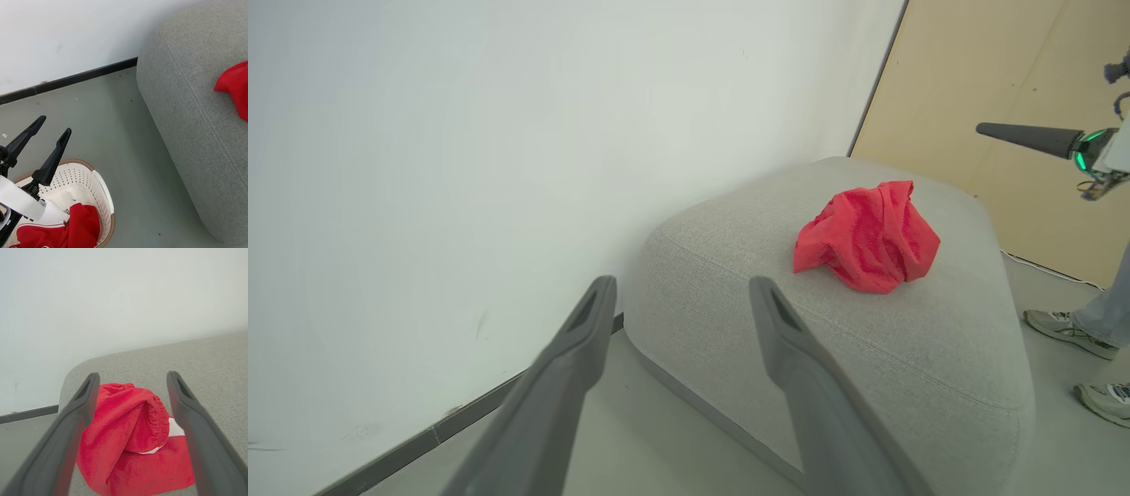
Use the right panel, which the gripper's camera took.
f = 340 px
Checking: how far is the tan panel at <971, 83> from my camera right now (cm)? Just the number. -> 149.3
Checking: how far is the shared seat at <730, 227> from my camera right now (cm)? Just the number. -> 50.6
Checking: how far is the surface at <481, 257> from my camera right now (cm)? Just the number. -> 42.4
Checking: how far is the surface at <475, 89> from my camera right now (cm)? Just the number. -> 33.0
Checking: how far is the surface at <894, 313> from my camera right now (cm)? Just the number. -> 39.3
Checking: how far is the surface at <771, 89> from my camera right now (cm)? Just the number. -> 83.7
